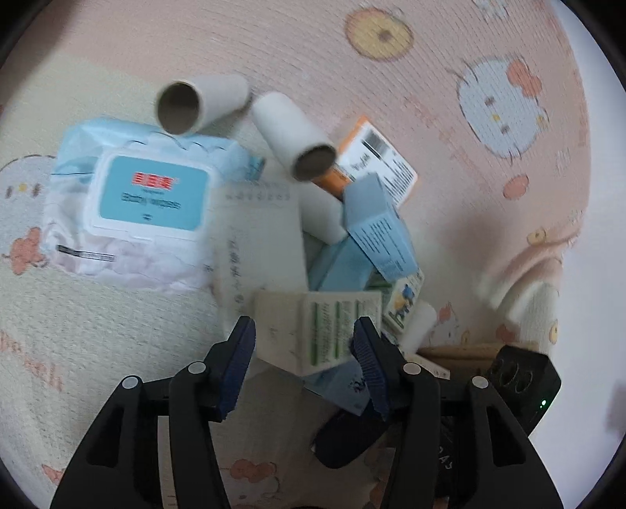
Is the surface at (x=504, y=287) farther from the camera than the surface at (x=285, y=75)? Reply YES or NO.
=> YES
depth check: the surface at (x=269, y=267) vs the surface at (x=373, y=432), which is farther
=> Of the surface at (x=269, y=267) and the surface at (x=373, y=432), the one sitting further away is the surface at (x=373, y=432).
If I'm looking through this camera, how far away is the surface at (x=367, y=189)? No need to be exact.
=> The scene depth at the surface at (x=367, y=189) is 203 mm.
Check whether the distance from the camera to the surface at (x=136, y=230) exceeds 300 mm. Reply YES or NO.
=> NO
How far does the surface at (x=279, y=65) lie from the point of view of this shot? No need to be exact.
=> The surface at (x=279, y=65) has a depth from the camera of 182 mm.
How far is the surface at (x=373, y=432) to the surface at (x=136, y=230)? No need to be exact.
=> A straight line from the surface at (x=373, y=432) to the surface at (x=136, y=230) would be 307 mm long.
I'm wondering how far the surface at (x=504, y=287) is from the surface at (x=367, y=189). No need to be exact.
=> The distance of the surface at (x=367, y=189) from the surface at (x=504, y=287) is about 496 mm.
